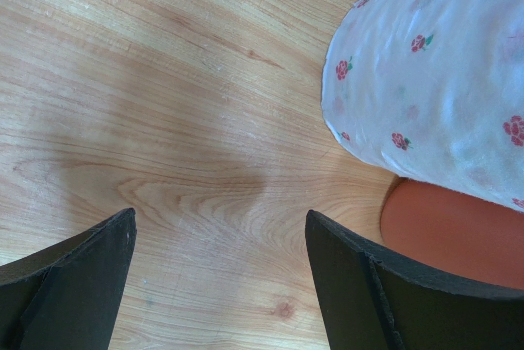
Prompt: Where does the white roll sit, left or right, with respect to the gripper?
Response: right

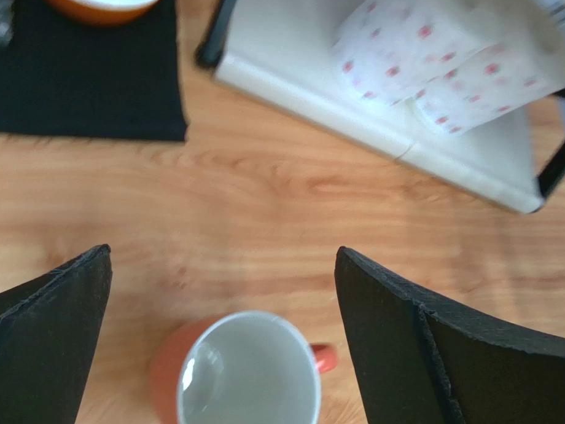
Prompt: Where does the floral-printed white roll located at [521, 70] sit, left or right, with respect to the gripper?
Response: right

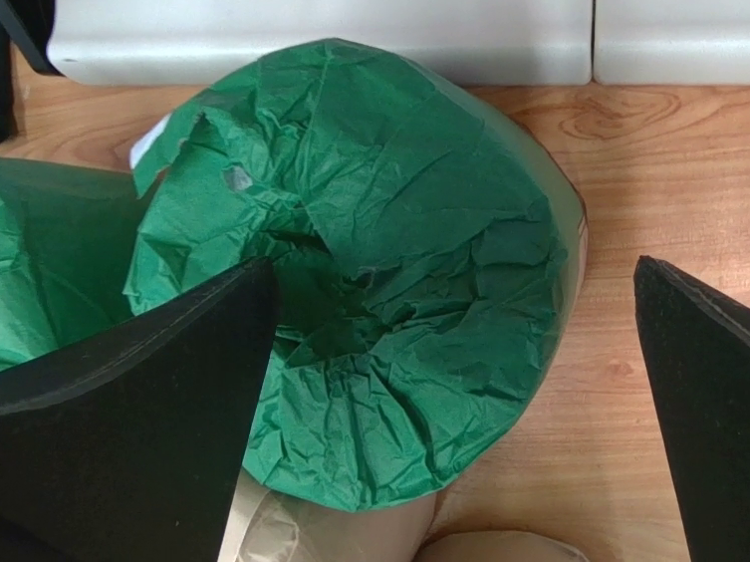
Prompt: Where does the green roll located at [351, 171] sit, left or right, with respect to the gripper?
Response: left

